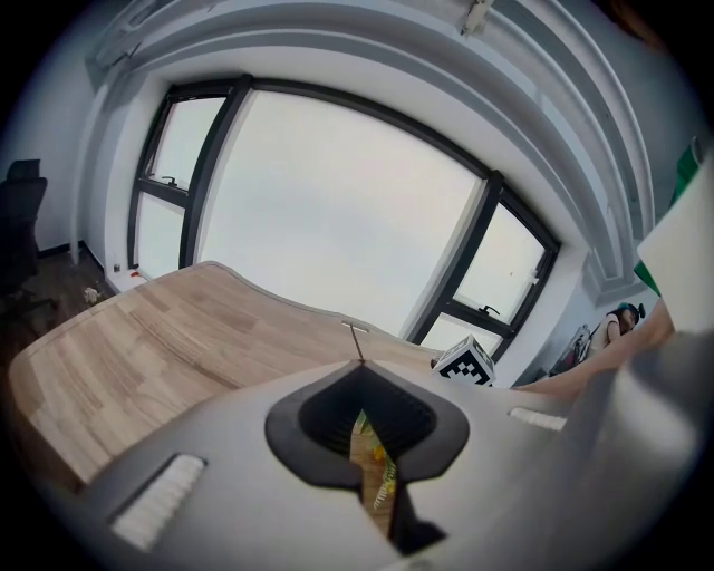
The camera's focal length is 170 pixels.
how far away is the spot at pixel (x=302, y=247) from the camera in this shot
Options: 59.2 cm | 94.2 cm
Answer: 94.2 cm
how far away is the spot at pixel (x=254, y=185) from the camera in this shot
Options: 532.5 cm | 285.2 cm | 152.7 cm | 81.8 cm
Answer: 81.8 cm
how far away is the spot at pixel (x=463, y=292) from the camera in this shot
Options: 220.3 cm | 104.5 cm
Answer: 104.5 cm
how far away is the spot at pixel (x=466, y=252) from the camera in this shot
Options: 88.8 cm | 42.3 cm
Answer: 88.8 cm
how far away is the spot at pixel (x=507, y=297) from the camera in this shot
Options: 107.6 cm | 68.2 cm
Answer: 107.6 cm
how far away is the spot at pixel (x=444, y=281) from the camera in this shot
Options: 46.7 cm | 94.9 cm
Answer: 94.9 cm
